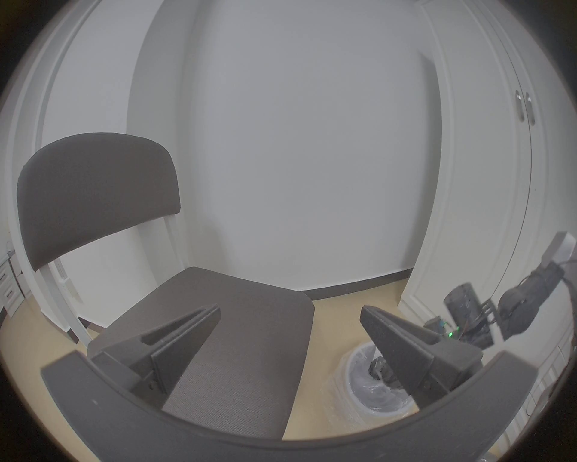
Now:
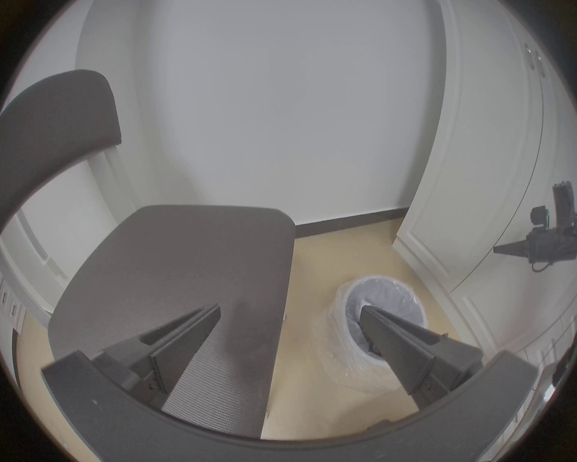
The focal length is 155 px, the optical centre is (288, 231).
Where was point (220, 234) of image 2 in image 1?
[259, 315]
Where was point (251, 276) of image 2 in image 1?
[285, 349]
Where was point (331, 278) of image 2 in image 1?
[337, 341]
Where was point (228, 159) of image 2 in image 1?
[253, 232]
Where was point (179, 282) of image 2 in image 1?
[233, 350]
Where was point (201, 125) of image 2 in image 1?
[233, 202]
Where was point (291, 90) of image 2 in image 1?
[309, 178]
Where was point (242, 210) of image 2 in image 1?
[272, 294]
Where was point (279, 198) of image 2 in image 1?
[294, 266]
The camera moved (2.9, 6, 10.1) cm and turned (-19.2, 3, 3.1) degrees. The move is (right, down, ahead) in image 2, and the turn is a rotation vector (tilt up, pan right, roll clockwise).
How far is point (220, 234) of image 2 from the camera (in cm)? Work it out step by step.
In image 1: (259, 315)
Lens distortion: too large to triangulate
Estimated depth ≈ 20.3 cm
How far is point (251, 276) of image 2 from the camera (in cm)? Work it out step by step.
In image 1: (285, 349)
Lens distortion: too large to triangulate
Estimated depth ≈ 15.5 cm
